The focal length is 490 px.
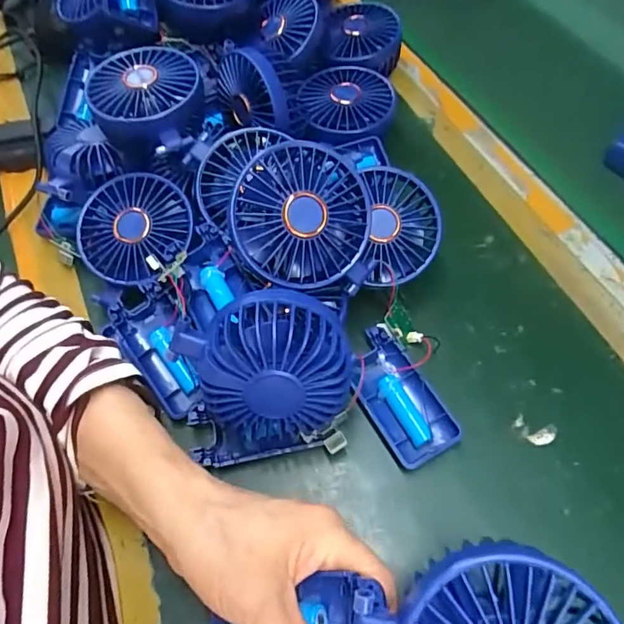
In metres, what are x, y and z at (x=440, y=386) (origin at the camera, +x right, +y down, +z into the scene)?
(0.088, 0.051, 0.335)

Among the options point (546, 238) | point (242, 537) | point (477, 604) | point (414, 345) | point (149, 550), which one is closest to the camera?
point (477, 604)

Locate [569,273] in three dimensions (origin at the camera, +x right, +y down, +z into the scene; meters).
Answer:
(0.196, -0.030, 0.373)

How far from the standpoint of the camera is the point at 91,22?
0.45m

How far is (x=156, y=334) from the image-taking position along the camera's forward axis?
33.8 centimetres

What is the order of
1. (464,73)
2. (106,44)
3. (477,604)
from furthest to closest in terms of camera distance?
(464,73) > (106,44) > (477,604)

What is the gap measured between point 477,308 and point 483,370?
5.1 centimetres

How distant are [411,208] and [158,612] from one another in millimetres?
302

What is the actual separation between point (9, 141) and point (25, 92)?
134 mm

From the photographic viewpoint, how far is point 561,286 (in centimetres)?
36.8

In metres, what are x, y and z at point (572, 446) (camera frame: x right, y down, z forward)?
(0.165, 0.085, 0.311)

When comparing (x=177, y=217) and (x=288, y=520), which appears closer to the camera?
(x=288, y=520)

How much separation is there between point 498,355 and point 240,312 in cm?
18.8

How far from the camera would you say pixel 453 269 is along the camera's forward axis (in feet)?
1.26

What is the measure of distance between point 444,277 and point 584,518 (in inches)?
7.27

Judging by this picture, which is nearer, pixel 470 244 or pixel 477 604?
pixel 477 604

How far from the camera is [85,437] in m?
0.25

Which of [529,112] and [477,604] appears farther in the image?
[529,112]

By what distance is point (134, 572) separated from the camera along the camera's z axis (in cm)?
28.9

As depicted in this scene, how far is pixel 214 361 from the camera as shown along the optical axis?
25.9cm

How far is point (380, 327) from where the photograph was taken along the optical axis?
34.6cm

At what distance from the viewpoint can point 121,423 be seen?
10.03 inches

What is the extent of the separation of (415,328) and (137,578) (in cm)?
23.8
